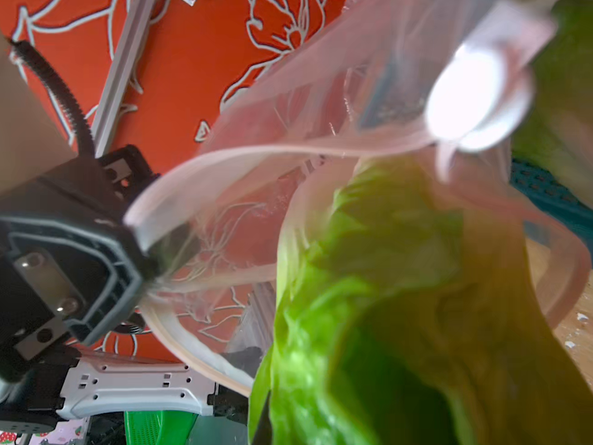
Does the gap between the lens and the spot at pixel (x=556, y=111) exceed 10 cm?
Yes.
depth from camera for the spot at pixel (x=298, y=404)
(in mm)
63 mm.
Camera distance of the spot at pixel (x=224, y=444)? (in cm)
66.5 cm.
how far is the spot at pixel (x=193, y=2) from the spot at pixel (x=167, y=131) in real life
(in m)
0.218 m.
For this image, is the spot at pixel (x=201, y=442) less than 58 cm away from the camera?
No.
